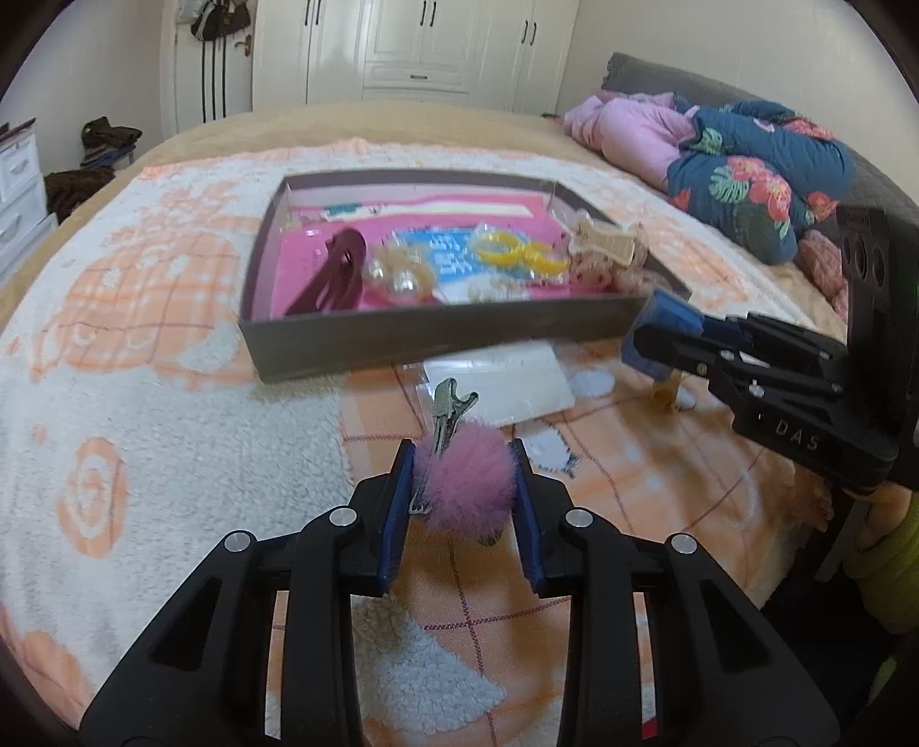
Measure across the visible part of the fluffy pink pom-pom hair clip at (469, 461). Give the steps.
Real size ≈ 3.1 cm
Edges: (418, 447), (514, 474)
Size in the image = sqrt((514 - 418)^2 + (474 - 447)^2) = 100 px
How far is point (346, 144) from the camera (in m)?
0.47
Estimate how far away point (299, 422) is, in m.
0.15
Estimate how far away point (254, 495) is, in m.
0.12
